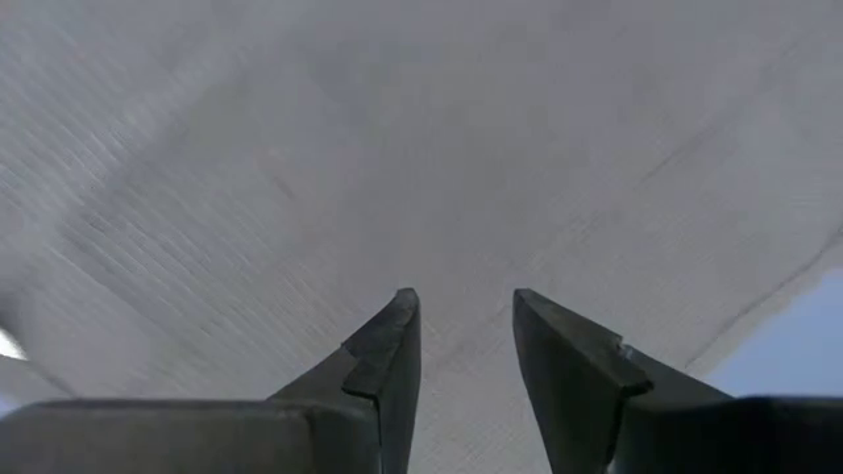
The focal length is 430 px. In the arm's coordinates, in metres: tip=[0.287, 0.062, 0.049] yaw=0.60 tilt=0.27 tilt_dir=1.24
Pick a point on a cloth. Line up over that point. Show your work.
Cloth: at (464, 316)
Where the gripper would land: (422, 267)
Gap right in the image ≈ 0.017 m
Gap up in the image ≈ -0.021 m
Image right, in the arm's axes = (cos(yaw), sin(yaw)) = (cos(0.60), sin(0.60)) = (0.825, 0.565)
Image up, in the arm's axes = (-sin(yaw), cos(yaw)) = (-0.565, 0.825)
Move = gap right × image right + gap up × image up = 0.017 × (0.825, 0.565) + (-0.021) × (-0.565, 0.825) = (0.026, -0.008) m
New position = tip + move = (0.287, 0.062) + (0.026, -0.008) = (0.313, 0.054) m
Distance to move = √(0.026² + (-0.008)²) = 0.027 m
Lined up already (within 0.02 m)? 0.027 ≥ 0.02, so no
